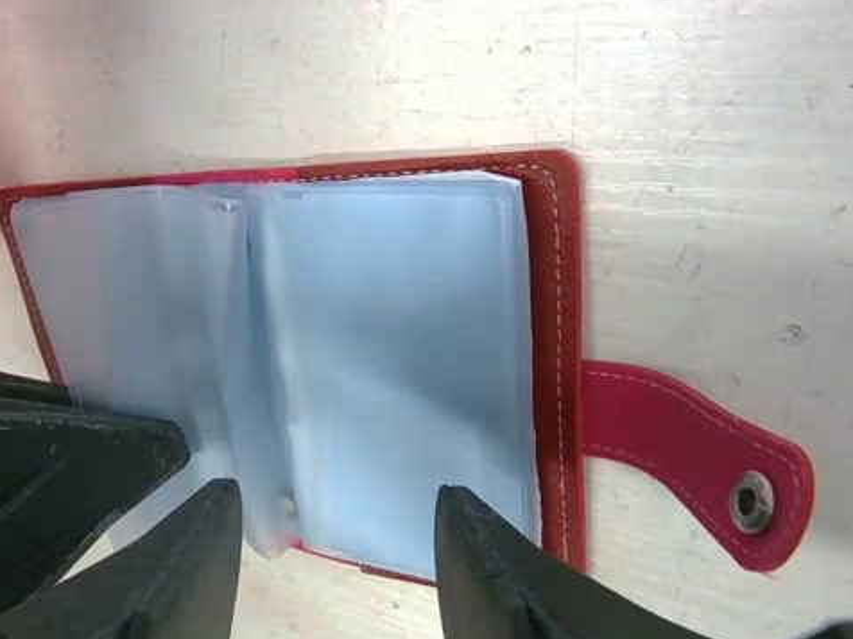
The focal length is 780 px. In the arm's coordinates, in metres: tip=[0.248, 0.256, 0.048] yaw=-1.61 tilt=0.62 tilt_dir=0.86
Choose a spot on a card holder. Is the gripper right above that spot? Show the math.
Card holder: pixel (350, 348)
Spot straight below the gripper: (410, 417)
Offset right in the image ≈ -0.016 m
Offset up in the image ≈ 0.013 m
Image right, in the arm's axes = (cos(yaw), sin(yaw)) = (cos(-1.61), sin(-1.61)) = (-0.039, -0.999)
Image up, in the arm's axes = (-sin(yaw), cos(yaw)) = (0.999, -0.039)
Move = offset right * image right + offset up * image up = -0.016 * (-0.039, -0.999) + 0.013 * (0.999, -0.039) = (0.014, 0.015) m
Goal = tip + move = (0.248, 0.256) + (0.014, 0.015) = (0.262, 0.271) m
Distance to move = sqrt(0.014^2 + 0.015^2) = 0.021 m
Lined up (within 0.02 m)? 0.021 >= 0.02, so no
